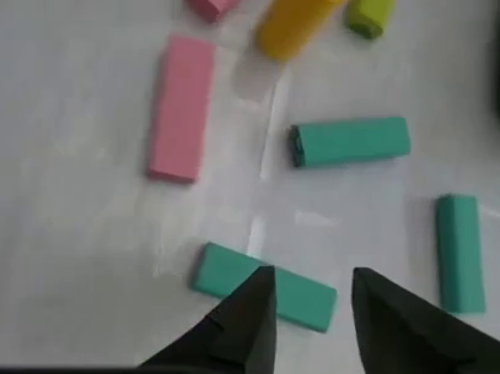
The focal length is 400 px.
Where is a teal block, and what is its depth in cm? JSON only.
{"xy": [462, 298], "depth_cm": 24.4}
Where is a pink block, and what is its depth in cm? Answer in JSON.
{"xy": [189, 57], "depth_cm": 20.3}
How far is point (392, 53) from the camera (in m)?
0.272
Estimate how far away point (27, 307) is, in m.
0.174
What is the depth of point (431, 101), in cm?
27.9
